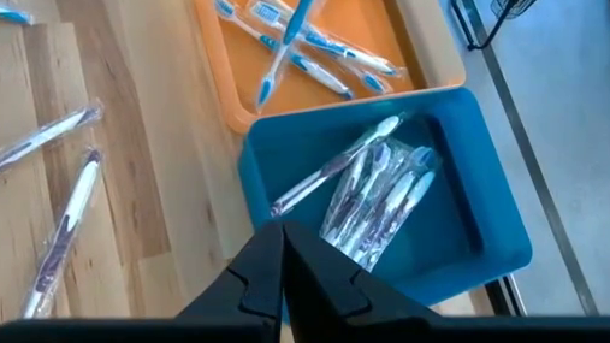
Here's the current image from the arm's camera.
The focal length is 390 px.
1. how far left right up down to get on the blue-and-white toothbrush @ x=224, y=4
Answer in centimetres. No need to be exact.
4cm to the left; 7cm up
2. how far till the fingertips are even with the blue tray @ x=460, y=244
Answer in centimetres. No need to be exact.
Approx. 27cm
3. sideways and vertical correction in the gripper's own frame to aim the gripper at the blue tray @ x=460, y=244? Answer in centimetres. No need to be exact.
22cm to the right; 17cm down
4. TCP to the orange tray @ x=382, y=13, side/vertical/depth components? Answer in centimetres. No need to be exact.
15cm to the right; 6cm up; 41cm forward
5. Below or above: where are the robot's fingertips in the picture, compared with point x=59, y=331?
Above
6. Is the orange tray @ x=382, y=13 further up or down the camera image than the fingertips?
Up
